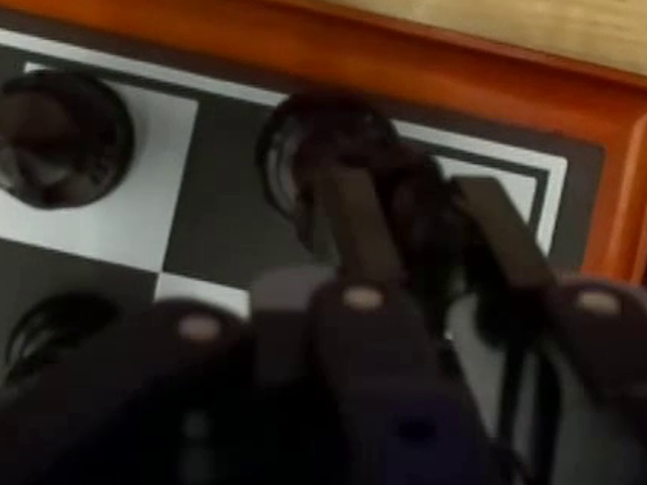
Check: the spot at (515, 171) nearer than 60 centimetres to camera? yes
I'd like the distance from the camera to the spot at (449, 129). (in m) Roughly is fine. 0.26 metres
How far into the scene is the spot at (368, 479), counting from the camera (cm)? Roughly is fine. 9 centimetres
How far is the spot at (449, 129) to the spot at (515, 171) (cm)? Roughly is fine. 2 centimetres
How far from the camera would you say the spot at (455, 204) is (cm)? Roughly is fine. 16 centimetres
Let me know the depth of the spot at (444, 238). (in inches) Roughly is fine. 6 inches
